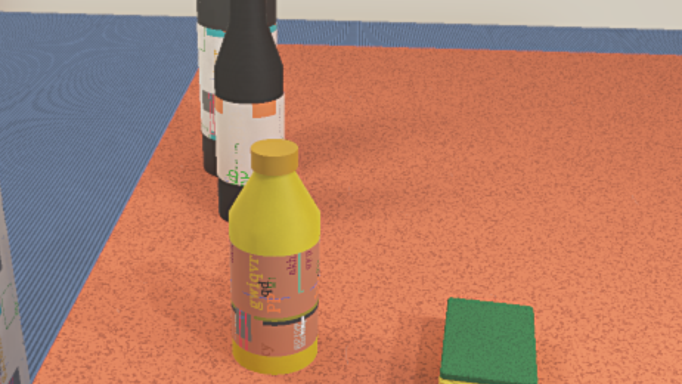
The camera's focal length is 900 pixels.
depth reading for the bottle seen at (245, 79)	75 cm
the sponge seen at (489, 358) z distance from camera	58 cm
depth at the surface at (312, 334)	61 cm
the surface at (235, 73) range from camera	75 cm
